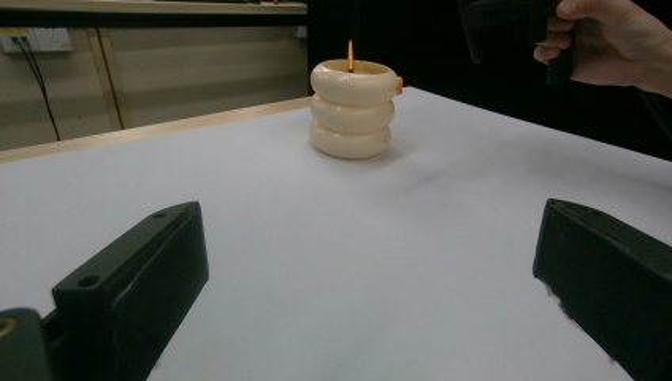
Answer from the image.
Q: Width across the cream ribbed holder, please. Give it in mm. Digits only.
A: 99
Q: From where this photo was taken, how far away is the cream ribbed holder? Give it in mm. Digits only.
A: 371
